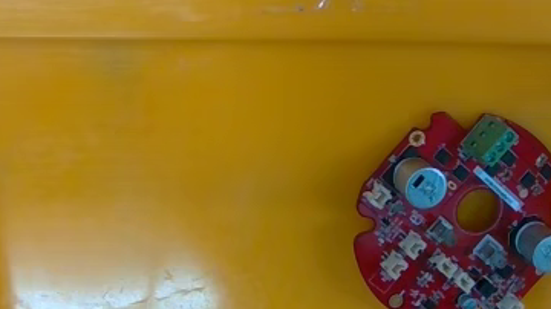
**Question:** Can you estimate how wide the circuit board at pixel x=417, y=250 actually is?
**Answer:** 91 millimeters.

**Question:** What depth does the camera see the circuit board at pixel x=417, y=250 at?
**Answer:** 241 millimeters.

